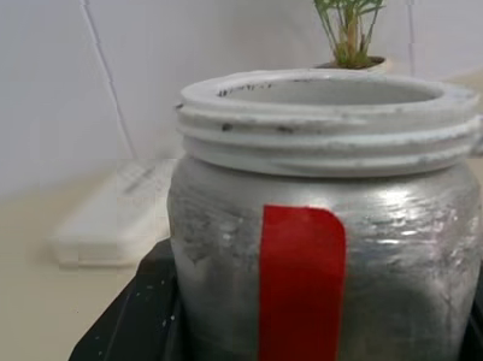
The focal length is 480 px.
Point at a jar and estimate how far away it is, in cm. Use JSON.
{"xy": [328, 326], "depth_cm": 5.9}
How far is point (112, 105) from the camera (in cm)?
63.3
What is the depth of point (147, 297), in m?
0.070
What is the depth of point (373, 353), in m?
0.061
